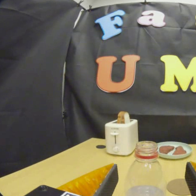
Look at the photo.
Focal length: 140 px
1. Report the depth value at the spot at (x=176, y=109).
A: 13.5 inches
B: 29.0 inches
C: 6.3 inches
B
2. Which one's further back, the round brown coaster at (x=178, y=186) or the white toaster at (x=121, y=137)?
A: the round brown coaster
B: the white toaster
B
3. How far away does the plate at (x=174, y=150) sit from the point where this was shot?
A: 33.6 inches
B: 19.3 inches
B
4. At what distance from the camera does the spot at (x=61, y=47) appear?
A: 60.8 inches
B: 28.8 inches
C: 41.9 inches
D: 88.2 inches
C
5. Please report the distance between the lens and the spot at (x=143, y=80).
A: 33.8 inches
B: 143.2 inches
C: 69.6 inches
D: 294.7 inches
A
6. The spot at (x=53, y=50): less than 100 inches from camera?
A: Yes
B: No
A
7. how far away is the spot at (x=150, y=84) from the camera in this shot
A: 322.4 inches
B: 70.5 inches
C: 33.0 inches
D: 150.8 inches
C
